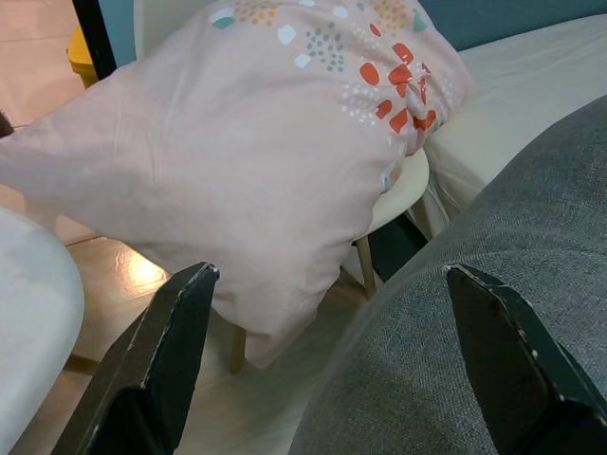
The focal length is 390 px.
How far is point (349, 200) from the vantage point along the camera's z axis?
41.9 cm

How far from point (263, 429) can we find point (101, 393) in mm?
833

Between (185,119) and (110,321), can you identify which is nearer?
(185,119)

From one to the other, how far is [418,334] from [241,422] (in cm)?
76.9

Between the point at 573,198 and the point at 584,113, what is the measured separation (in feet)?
0.266

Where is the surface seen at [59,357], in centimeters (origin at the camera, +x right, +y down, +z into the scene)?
(-25.4, 13.7, 39.6)

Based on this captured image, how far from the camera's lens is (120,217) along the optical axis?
0.391 metres

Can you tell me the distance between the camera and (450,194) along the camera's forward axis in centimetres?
64.1

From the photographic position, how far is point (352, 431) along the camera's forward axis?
0.138m

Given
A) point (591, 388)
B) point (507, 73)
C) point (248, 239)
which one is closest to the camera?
point (591, 388)

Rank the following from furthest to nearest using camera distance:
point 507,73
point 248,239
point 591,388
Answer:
point 507,73 > point 248,239 > point 591,388

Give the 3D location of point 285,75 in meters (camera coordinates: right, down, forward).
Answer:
(-0.023, -0.162, 0.424)

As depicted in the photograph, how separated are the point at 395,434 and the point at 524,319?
0.067m

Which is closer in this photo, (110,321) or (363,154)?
(363,154)

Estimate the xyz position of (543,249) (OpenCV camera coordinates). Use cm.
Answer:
(9.3, 1.0, 15.2)

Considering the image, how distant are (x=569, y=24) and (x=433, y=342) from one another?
1.227 meters

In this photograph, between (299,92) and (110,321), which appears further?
(110,321)

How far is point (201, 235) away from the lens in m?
0.371

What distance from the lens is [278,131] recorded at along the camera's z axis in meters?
0.402

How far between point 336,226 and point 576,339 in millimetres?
296

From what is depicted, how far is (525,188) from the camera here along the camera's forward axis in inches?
8.16

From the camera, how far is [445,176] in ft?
2.107

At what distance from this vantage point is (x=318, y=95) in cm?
42.9
